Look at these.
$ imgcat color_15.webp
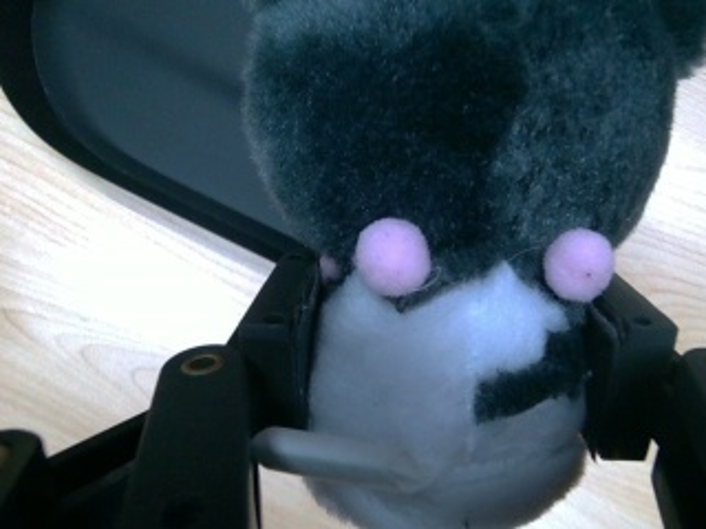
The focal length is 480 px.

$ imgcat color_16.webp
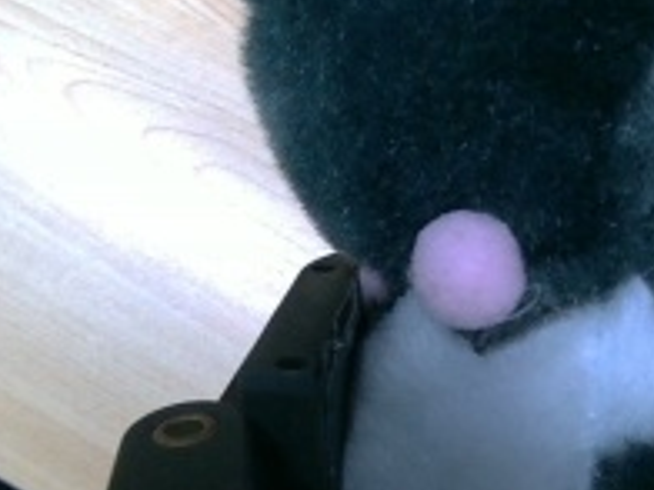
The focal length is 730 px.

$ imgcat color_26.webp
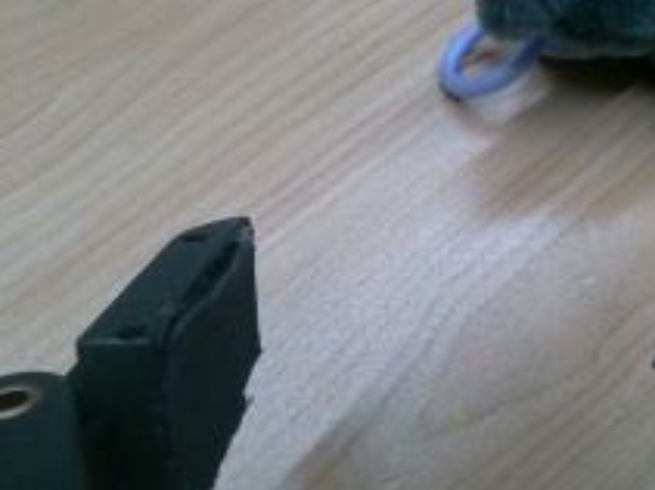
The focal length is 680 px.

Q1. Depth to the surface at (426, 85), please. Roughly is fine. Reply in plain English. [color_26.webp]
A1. 17cm, roughly.

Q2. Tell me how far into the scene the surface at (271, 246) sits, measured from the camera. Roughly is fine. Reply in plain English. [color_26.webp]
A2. That's 15cm.

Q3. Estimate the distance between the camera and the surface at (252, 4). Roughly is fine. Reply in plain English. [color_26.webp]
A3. 19cm from the camera.

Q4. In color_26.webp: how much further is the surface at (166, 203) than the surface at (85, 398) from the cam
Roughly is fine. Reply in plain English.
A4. That's about 8cm.

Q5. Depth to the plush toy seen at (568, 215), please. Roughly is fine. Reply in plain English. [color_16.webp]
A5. 6cm.

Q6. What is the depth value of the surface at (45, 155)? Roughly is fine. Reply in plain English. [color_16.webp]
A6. About 27cm.

